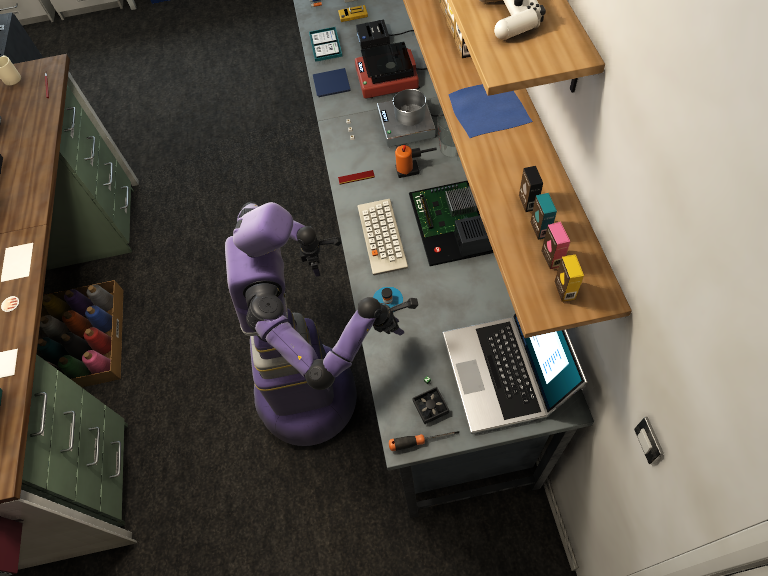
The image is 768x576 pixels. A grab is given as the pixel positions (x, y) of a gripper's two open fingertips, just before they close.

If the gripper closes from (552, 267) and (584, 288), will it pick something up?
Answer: Yes

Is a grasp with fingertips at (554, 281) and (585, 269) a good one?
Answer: Yes

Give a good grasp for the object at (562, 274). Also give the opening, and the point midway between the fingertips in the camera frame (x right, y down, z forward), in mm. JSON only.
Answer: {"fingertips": [[557, 263], [585, 283]], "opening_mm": 74, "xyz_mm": [400, -31, 1293]}

